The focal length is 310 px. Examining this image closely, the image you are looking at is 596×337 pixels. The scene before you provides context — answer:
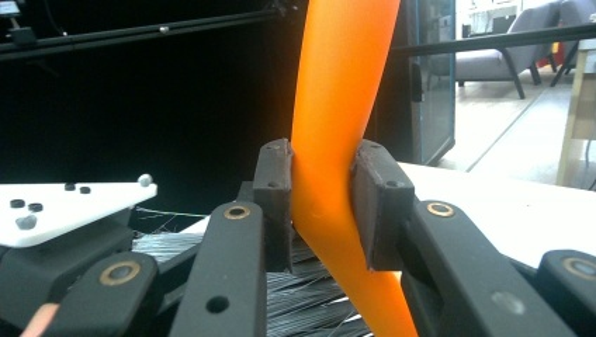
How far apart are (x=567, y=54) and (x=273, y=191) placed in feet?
13.94

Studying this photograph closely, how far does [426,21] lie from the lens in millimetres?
1496

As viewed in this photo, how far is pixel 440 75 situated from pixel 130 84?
61.46 inches

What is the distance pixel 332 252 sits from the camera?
0.330ft

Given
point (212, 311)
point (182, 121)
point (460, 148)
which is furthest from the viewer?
point (460, 148)

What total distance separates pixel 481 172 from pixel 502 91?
6.387 ft

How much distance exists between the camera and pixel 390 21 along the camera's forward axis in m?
0.08

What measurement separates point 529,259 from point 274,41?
1.24m

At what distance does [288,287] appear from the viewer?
1.096ft

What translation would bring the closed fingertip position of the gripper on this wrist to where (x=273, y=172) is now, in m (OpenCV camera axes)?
(-0.015, -0.005, -0.027)

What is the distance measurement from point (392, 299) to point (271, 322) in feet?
0.74

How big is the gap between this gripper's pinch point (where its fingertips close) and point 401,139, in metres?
1.51

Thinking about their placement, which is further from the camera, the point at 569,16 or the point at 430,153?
the point at 569,16

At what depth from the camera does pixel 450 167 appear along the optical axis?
1.90m

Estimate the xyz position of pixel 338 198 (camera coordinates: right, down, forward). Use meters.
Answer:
(0.013, 0.010, 0.097)

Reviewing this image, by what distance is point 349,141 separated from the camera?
0.302ft

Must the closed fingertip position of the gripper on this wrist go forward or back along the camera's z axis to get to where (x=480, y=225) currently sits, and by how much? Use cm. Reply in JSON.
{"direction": "forward", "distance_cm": 25.7}

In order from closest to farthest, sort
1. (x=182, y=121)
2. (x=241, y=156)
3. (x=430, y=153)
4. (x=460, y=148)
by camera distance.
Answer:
(x=182, y=121)
(x=241, y=156)
(x=430, y=153)
(x=460, y=148)

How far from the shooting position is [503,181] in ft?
1.55

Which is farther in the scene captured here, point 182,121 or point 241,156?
point 241,156

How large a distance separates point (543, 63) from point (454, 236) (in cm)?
435.3

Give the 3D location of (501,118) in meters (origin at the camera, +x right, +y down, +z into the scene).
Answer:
(1.687, -0.411, 2.514)

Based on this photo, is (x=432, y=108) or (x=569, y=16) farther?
(x=569, y=16)

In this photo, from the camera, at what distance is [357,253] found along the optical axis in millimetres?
100

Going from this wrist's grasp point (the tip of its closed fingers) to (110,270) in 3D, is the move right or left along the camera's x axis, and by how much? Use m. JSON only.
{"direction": "left", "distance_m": 0.044}

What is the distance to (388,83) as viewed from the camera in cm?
141.7

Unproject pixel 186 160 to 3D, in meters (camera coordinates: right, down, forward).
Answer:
(-0.429, -0.029, 1.177)
